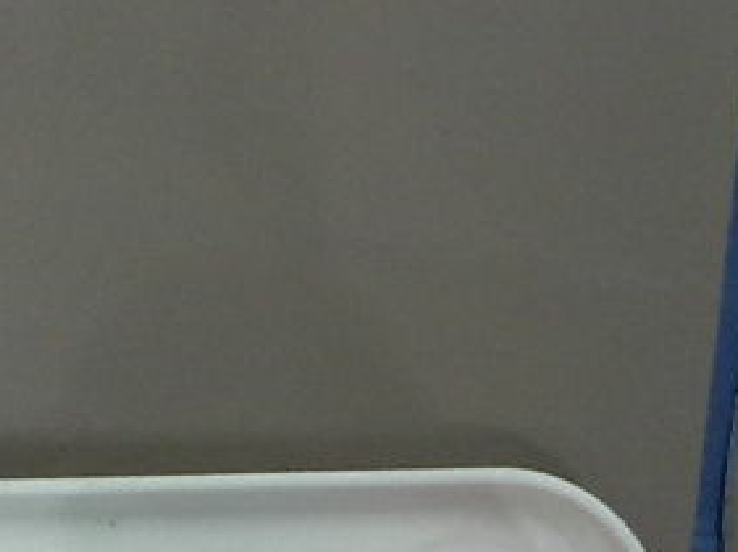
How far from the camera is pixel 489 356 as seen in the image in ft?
0.89

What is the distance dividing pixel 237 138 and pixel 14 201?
51 mm

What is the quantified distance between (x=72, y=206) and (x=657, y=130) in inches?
5.18

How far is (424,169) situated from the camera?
0.890ft

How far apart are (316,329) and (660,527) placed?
8.7 cm

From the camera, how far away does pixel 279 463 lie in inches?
10.74

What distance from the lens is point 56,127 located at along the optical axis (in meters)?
0.27

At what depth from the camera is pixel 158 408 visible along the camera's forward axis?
0.27 meters

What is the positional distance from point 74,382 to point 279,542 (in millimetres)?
57

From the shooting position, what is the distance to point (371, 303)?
272 mm

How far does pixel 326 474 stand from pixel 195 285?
5.0 centimetres

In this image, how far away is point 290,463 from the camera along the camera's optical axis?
27.3 centimetres

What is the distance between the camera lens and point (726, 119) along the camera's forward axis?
270 millimetres

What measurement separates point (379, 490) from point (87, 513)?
6.4cm

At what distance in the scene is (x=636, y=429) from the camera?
0.891ft

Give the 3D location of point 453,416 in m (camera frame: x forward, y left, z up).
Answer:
(0.272, -0.019, -0.031)

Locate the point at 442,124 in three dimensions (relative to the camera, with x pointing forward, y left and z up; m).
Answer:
(0.271, -0.016, 0.034)

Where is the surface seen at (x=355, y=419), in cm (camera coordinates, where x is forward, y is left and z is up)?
(27.2, 0.3, -3.1)
